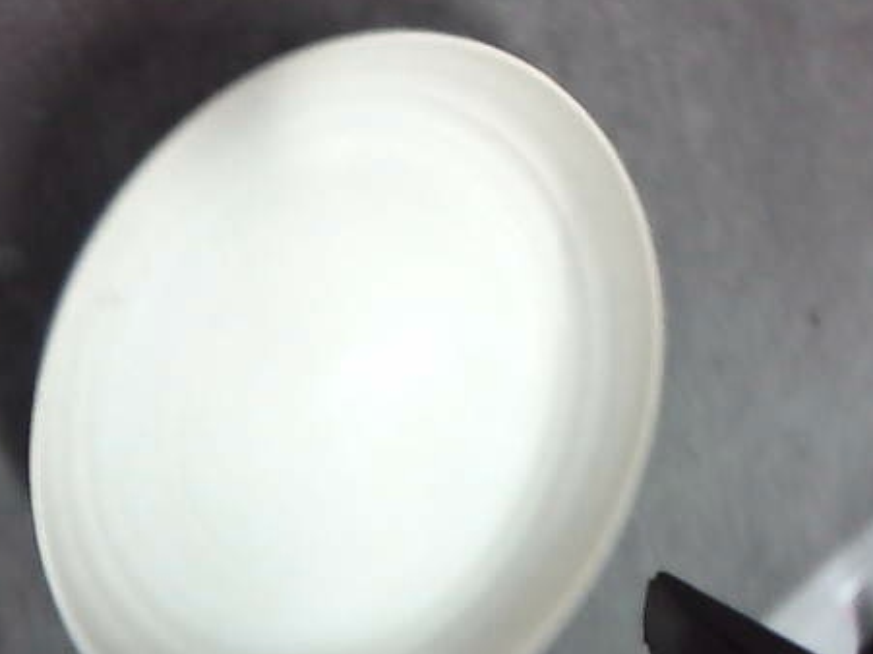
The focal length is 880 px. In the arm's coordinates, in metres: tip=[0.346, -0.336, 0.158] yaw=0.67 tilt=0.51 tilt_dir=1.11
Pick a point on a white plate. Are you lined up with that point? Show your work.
White plate: at (345, 401)
Where the gripper would land: (120, 443)
Gap right in the image ≈ 0.066 m
Gap up in the image ≈ 0.006 m
Image right, in the arm's axes = (cos(yaw), sin(yaw)) = (cos(0.67), sin(0.67)) = (0.784, 0.621)
Image up, in the arm's axes = (-sin(yaw), cos(yaw)) = (-0.621, 0.784)
Move = gap right · image right + gap up · image up = 0.066 · (0.784, 0.621) + 0.006 · (-0.621, 0.784) = (0.048, 0.046) m
Goal = tip + move = (0.346, -0.336) + (0.048, 0.046) = (0.394, -0.290) m
Length of the move = √(0.048² + 0.046²) = 0.066 m
Lined up (within 0.02 m)? 0.066 ≥ 0.02, so no
